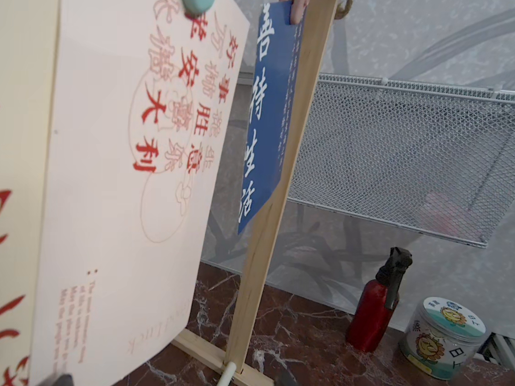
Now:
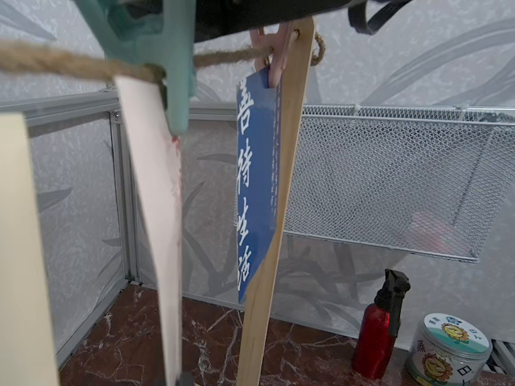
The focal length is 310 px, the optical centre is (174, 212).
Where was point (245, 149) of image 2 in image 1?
[261, 79]
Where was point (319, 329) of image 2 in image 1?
[318, 302]
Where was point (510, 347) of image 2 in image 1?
[509, 341]
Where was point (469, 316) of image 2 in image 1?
[471, 306]
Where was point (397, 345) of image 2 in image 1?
[394, 325]
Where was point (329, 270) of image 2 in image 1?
[335, 247]
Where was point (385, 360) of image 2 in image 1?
[378, 335]
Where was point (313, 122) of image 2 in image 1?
[335, 92]
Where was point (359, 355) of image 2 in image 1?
[353, 326]
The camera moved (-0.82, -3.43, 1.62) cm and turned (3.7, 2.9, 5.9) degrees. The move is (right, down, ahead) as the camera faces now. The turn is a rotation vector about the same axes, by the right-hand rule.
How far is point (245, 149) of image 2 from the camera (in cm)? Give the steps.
Same point in image 1: (261, 79)
Lens distortion: small, but non-square pixels can throw off triangulation
Estimated depth ≈ 18.0 cm
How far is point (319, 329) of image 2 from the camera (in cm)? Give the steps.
Same point in image 1: (318, 302)
Lens distortion: small, but non-square pixels can throw off triangulation
Estimated depth ≈ 59.6 cm
